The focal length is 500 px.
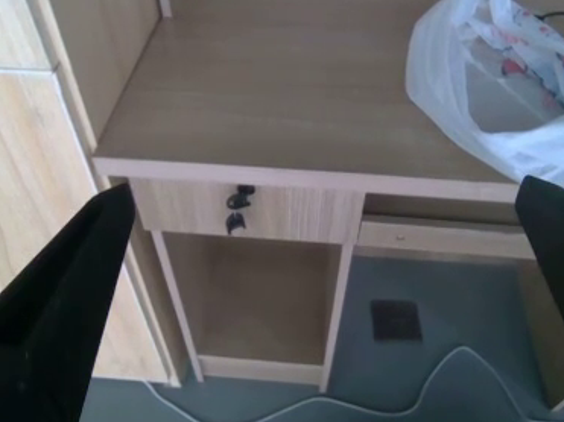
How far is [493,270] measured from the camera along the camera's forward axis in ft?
3.619

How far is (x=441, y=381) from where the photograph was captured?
95.3cm

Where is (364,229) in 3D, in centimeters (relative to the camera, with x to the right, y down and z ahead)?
(9.3, 2.2, 57.4)

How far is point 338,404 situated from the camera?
921mm

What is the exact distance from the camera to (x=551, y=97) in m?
0.580

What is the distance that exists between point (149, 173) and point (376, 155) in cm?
23.3

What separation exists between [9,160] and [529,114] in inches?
22.15

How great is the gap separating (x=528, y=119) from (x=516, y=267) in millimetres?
646

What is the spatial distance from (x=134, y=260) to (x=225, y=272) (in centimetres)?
34.3

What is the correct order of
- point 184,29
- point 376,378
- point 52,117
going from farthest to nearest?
point 376,378
point 184,29
point 52,117

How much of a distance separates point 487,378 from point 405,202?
568mm

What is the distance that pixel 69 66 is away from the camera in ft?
1.465

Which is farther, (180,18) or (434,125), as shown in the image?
(180,18)

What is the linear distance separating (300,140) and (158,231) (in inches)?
8.51

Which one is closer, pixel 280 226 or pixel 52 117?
pixel 52 117

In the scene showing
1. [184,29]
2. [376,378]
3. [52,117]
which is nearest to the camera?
[52,117]

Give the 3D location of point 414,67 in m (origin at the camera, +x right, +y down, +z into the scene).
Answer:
(0.145, -0.157, 0.553)

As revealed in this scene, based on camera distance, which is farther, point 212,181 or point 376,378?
point 376,378

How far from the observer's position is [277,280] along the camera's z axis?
0.963m

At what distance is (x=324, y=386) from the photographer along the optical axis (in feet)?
2.965

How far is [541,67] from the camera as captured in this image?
23.17 inches

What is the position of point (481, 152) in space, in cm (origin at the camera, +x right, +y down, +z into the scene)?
(18.1, -5.3, 45.9)

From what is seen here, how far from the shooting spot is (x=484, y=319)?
3.388ft
